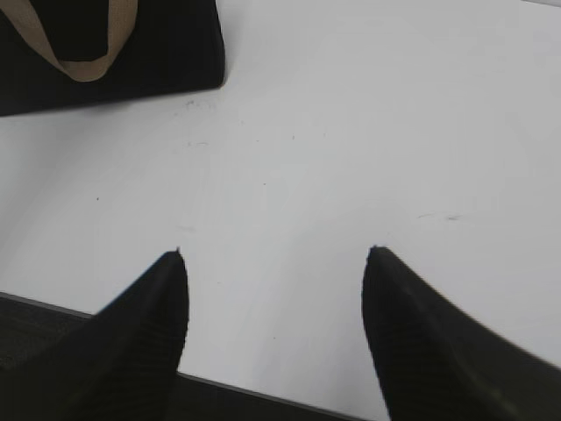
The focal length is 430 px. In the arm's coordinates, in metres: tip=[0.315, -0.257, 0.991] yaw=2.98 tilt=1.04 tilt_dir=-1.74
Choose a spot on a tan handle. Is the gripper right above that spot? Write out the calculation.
Tan handle: at (20, 12)
Going straight down, the gripper lands at: (269, 412)
Offset right in the picture ≈ -0.216 m
Offset up in the picture ≈ 0.298 m
Picture right, in the arm's axes = (cos(yaw), sin(yaw)) = (cos(2.98), sin(2.98)) = (-0.987, 0.161)
Picture up, in the arm's axes = (-sin(yaw), cos(yaw)) = (-0.161, -0.987)
Move = offset right × picture right + offset up × picture up = -0.216 × (-0.987, 0.161) + 0.298 × (-0.161, -0.987) = (0.165, -0.329) m
Target = tip + move = (0.315, -0.257) + (0.165, -0.329) = (0.480, -0.586) m
Length of the move = √(0.165² + (-0.329)²) = 0.368 m
Lined up (within 0.02 m)? 0.368 ≥ 0.02, so no
